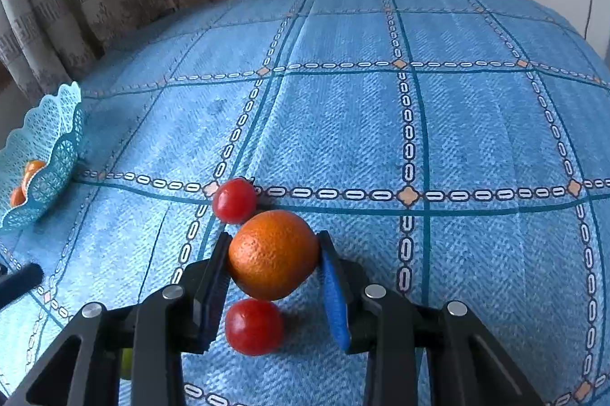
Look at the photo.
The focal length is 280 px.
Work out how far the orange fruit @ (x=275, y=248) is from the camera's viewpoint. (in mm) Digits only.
97
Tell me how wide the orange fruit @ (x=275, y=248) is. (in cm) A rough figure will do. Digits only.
4
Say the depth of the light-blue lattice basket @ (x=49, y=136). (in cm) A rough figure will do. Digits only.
29
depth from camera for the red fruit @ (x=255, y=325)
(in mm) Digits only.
105
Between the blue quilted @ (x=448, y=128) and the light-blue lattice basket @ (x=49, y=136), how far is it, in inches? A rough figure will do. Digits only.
18
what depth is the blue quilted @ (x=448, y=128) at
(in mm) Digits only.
160
